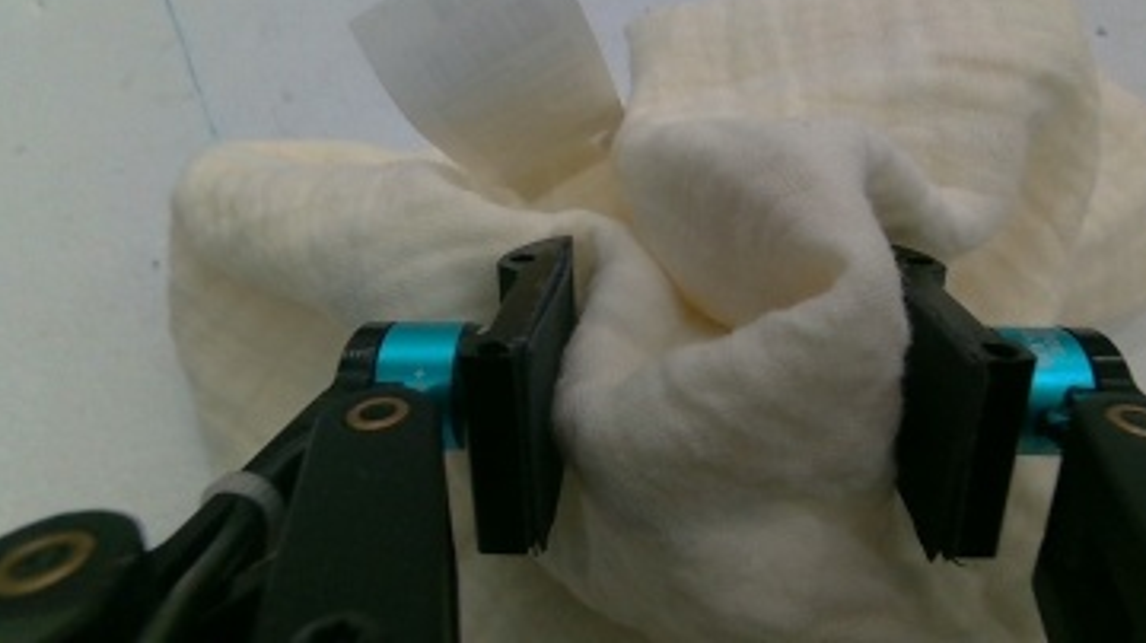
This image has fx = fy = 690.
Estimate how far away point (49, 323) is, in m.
0.150
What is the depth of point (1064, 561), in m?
0.065
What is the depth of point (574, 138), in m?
0.123
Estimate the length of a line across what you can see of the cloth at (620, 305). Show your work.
Real size ≈ 18.0 cm
Edge pixels: (173, 305), (1134, 305)
Size in pixels = 1134 - 173 = 961 px
